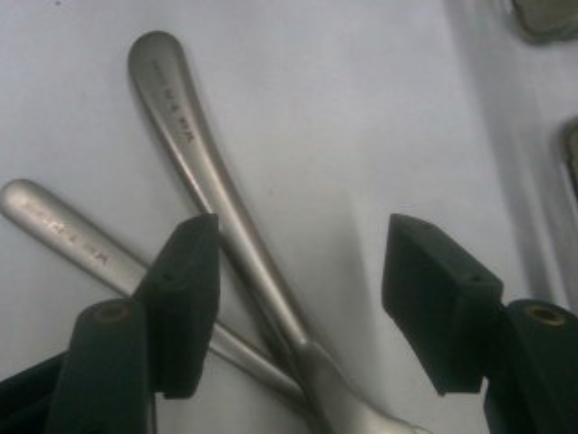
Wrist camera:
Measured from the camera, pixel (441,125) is 13.5 cm away.
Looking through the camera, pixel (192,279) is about 6.8 cm away.
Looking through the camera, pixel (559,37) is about 14.2 cm away.
